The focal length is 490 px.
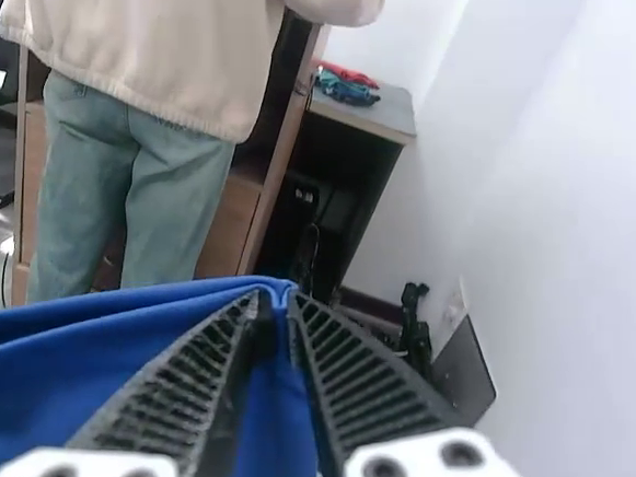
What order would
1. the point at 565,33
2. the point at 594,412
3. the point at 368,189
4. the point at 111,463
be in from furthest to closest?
the point at 368,189
the point at 565,33
the point at 594,412
the point at 111,463

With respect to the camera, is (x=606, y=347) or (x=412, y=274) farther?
(x=412, y=274)

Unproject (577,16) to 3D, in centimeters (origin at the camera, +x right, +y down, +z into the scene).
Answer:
(54.0, -46.2, 102.2)

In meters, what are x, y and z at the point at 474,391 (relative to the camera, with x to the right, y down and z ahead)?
(0.332, 0.324, 1.053)

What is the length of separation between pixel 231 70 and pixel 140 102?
148mm

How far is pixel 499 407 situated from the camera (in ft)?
3.089

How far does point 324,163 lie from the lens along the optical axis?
142.1cm

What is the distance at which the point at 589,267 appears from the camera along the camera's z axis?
0.800 meters

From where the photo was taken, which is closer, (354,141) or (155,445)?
(155,445)

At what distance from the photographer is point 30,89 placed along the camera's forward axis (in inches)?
40.81

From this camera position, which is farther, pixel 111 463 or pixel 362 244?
pixel 362 244

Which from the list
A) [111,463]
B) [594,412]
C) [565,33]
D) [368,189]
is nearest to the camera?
[111,463]

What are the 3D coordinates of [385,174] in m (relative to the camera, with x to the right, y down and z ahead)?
(0.193, -0.182, 1.395)

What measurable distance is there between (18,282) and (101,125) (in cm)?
63.0

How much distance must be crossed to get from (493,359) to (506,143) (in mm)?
532

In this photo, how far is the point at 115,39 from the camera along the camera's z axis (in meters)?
0.732

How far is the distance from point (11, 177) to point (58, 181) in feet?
3.337

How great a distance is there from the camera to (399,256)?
151.4 cm

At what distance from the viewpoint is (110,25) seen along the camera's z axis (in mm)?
723

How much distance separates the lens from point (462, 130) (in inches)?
52.05

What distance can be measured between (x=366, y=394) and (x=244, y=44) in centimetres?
74.7

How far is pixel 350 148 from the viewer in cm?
139.3

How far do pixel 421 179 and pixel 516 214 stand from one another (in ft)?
1.248
